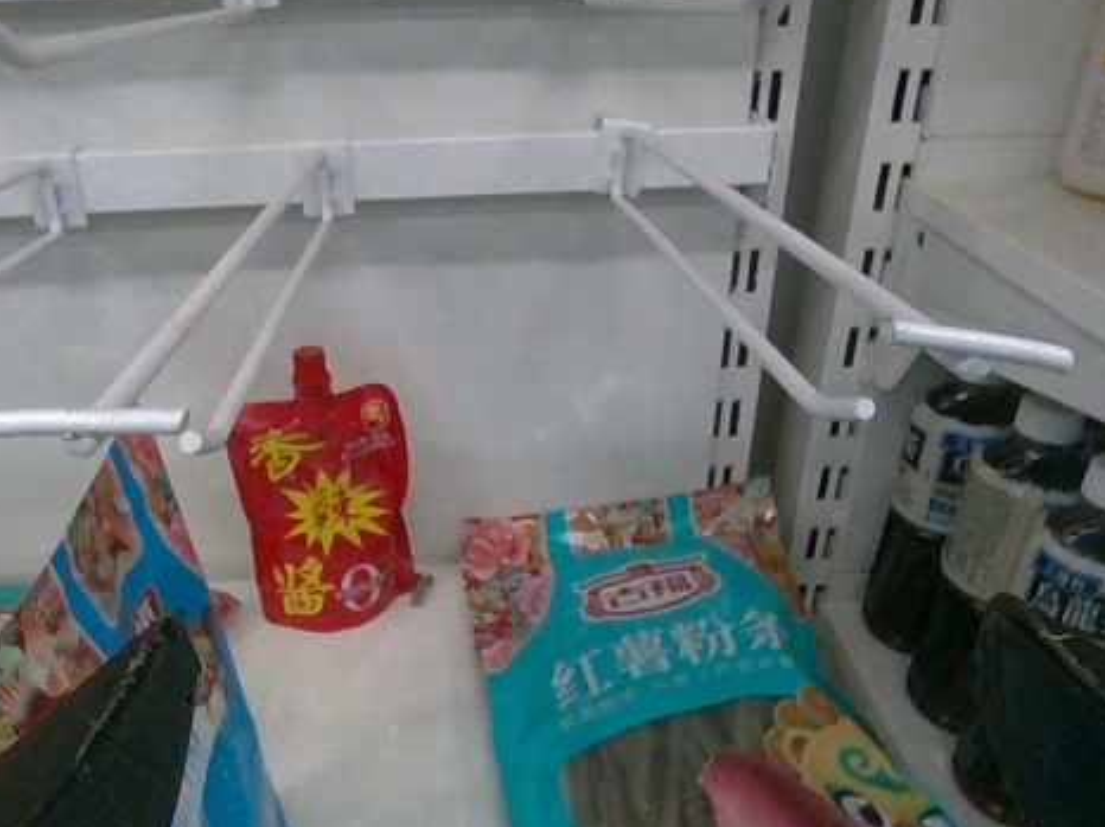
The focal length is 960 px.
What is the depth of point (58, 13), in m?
0.42
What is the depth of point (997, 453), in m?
0.50
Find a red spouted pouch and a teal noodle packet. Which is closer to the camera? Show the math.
Red spouted pouch: at (328, 517), depth ≈ 54.0 cm
Teal noodle packet: at (726, 778), depth ≈ 41.0 cm
Compare the depths: 41.0 < 54.0
Answer: teal noodle packet
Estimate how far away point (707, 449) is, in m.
0.61
